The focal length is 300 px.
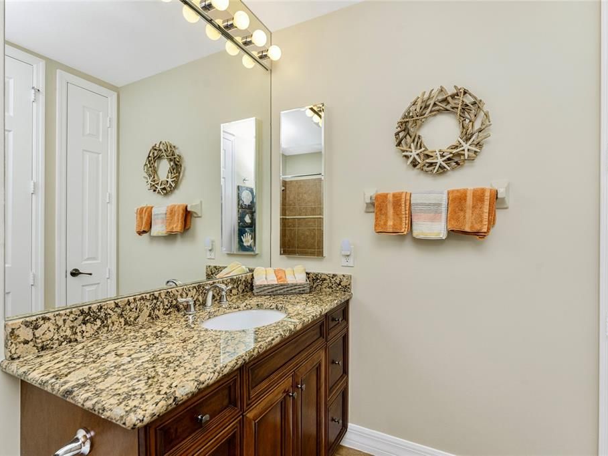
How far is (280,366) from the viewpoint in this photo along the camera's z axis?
123 cm

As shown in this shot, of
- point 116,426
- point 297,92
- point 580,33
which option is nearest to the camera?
point 116,426

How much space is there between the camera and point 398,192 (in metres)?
1.65

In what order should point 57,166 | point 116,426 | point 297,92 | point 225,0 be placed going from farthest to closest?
point 297,92
point 225,0
point 57,166
point 116,426

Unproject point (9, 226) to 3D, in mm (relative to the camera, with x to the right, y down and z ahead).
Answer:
(-887, -3, 939)

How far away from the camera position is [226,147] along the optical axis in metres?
1.87

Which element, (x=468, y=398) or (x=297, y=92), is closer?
(x=468, y=398)

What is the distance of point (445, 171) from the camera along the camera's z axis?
161 cm

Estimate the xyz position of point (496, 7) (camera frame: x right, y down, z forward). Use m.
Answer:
(1.01, -1.15, 1.51)

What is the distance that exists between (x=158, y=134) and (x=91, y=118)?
284mm

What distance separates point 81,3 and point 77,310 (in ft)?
3.69

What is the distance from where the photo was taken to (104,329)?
3.74ft

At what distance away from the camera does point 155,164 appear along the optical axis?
1397mm

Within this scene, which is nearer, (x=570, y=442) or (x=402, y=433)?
(x=570, y=442)

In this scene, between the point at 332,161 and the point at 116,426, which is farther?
the point at 332,161

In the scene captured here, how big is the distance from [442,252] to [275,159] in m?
1.29

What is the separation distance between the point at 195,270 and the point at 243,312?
13.6 inches

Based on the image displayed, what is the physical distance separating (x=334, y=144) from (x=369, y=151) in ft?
0.81

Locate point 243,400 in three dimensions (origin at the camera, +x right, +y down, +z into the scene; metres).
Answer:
(-0.20, 0.58, 1.01)

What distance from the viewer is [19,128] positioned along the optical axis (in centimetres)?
96

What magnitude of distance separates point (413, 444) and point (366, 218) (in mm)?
1346

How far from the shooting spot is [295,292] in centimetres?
187

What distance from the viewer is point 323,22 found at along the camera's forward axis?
1.98 meters
